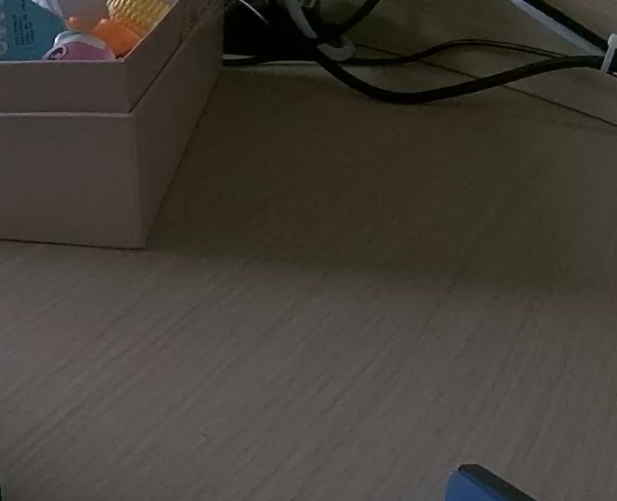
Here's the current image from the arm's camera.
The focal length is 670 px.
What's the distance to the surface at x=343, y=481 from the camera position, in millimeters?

161 mm

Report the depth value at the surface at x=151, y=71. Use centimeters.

22.7 cm

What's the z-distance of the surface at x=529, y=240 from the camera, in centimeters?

26.1 cm

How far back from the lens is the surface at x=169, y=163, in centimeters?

26.3 cm

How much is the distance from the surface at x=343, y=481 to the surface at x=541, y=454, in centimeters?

5.7 cm

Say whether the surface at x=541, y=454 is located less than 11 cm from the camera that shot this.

no

